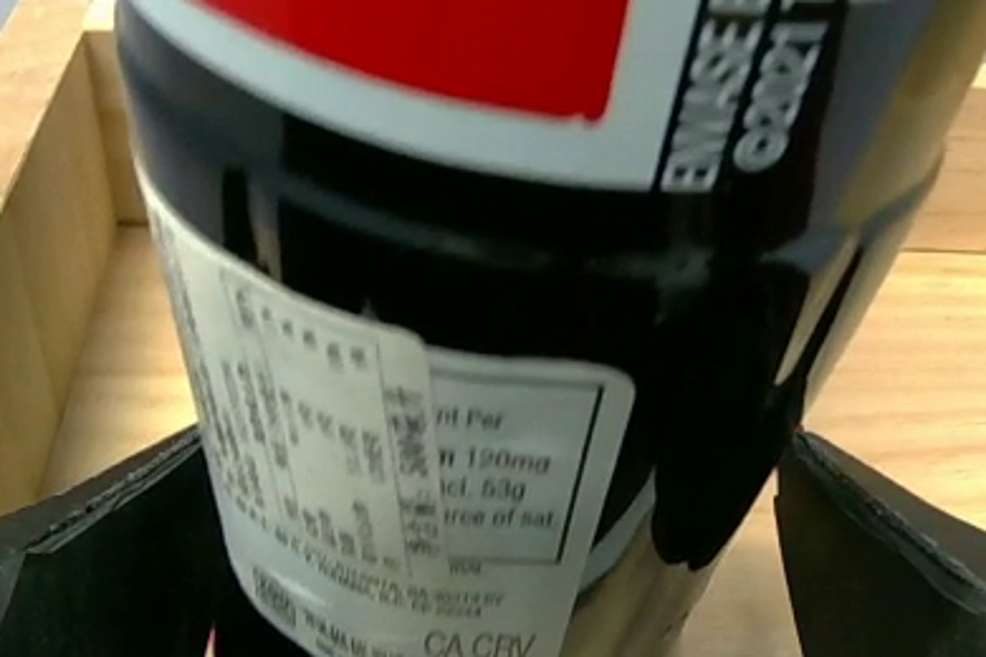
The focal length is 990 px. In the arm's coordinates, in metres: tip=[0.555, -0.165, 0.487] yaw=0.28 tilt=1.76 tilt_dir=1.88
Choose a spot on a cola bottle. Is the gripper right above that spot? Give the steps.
Cola bottle: pixel (554, 44)
Going straight down, the gripper lands at: (479, 588)
Error right in the image ≈ -0.008 m (as if seen from straight overhead; perspective puts the point's pixel right of the landing spot)
Error up in the image ≈ -0.052 m (as if seen from straight overhead; perspective puts the point's pixel above the landing spot)
Image right, in the arm's axes = (cos(yaw), sin(yaw)) = (cos(0.28), sin(0.28)) = (0.961, 0.276)
Image up, in the arm's axes = (-sin(yaw), cos(yaw)) = (-0.276, 0.961)
Move = error right × image right + error up × image up = -0.008 × (0.961, 0.276) + (-0.052) × (-0.276, 0.961) = (0.007, -0.052) m
New position = tip + move = (0.555, -0.165) + (0.007, -0.052) = (0.562, -0.217) m
Length of the move = √(0.007² + (-0.052)²) = 0.052 m
Lined up (within 0.02 m)? 0.052 ≥ 0.02, so no
